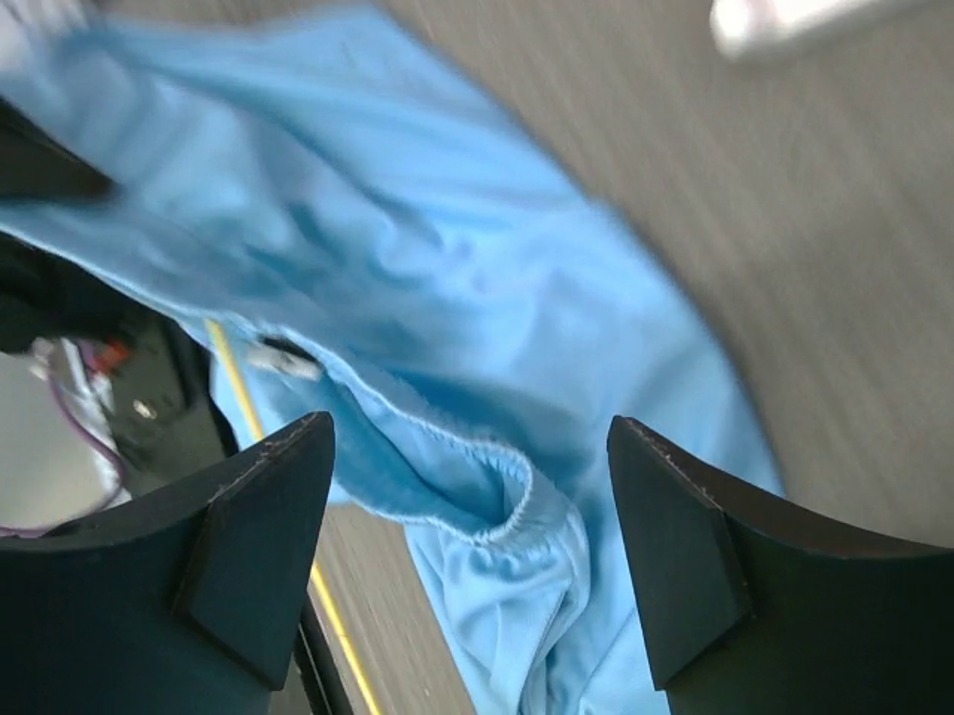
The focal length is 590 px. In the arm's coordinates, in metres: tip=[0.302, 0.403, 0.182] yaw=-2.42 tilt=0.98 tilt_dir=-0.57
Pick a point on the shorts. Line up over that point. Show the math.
Shorts: pixel (449, 268)
Spot straight below the gripper: (575, 410)
Gap right in the picture ≈ -0.068 m
Gap up in the picture ≈ 0.071 m
Picture right, in the arm's axes = (cos(yaw), sin(yaw)) = (cos(-2.42), sin(-2.42)) = (-0.751, -0.661)
Picture up, in the arm's axes = (-sin(yaw), cos(yaw)) = (0.661, -0.751)
Move = gap right * picture right + gap up * picture up = -0.068 * (-0.751, -0.661) + 0.071 * (0.661, -0.751) = (0.098, -0.008) m
Target = tip + move = (0.302, 0.403) + (0.098, -0.008) = (0.400, 0.395) m
Distance to move = sqrt(0.098^2 + (-0.008)^2) = 0.098 m
Already lined up (within 0.02 m)? 0.098 >= 0.02, so no
